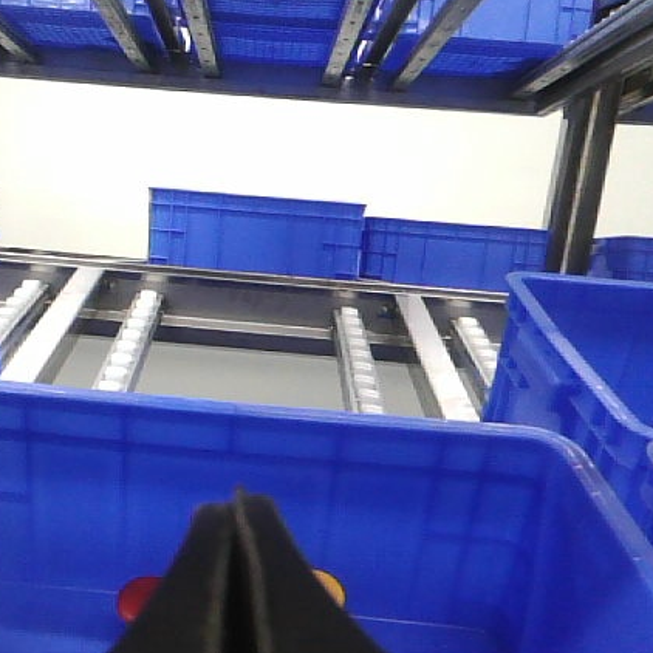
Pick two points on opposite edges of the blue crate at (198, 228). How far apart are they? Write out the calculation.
Physical size ≈ 42.9 cm
Edges: (150, 226), (361, 242)
Size in the image = √((361 − 150)² + (242 − 226)²) = 212 px
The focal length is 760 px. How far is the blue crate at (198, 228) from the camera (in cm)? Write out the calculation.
Depth = focal length × physical size / size in the image = 760 × 42.9 / 212 = 153.8 cm
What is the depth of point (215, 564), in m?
0.092
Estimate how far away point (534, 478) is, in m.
0.486
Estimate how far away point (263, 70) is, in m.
2.066
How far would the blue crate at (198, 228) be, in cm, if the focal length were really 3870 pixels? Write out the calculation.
Depth = focal length × physical size / size in the image = 3870 × 42.9 / 212 = 783.1 cm
